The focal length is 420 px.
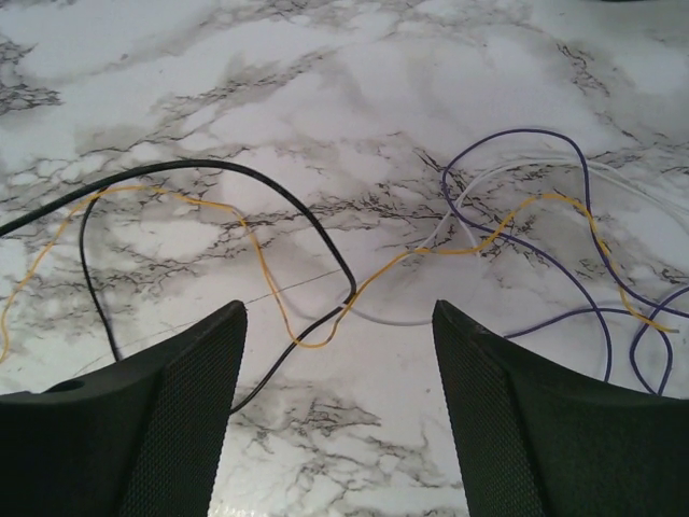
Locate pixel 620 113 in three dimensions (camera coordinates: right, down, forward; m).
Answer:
(0.153, -0.082, 0.233)

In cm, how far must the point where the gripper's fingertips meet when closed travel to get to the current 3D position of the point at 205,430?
5.7

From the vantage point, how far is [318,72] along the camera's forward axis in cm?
26.9

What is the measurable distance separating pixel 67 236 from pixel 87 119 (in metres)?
0.085

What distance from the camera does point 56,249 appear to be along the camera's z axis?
281 mm

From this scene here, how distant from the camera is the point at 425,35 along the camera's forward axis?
261 mm

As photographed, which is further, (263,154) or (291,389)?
(263,154)

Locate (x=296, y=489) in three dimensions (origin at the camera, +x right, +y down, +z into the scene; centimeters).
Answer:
(-2.7, 12.4, 22.8)

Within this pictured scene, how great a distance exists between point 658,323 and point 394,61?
0.208m

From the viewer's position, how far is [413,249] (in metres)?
0.240

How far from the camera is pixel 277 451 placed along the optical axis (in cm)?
23.3

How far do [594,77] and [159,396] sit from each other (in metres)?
0.272

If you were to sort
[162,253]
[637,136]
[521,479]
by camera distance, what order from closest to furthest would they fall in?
[521,479] < [637,136] < [162,253]

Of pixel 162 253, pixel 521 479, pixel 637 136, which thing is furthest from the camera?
pixel 162 253

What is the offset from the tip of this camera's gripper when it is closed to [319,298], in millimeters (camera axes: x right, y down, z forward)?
(-10, 4, 95)

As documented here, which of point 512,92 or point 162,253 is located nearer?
point 512,92

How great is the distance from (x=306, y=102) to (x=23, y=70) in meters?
0.223

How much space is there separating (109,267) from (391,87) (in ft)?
0.697

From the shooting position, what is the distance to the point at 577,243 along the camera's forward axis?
0.225 meters

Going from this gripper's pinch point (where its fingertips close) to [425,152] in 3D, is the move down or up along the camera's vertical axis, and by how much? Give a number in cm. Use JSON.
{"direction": "up", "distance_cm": 8.2}

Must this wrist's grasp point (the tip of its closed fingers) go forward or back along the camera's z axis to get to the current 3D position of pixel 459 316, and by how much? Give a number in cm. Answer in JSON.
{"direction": "back", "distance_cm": 2.0}

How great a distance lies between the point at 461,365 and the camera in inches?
4.67

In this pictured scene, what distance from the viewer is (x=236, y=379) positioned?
0.139 m

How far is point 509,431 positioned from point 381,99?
8.65 inches

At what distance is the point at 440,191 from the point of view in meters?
0.243

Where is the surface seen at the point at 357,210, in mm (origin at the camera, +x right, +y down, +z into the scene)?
(7, -29, 249)
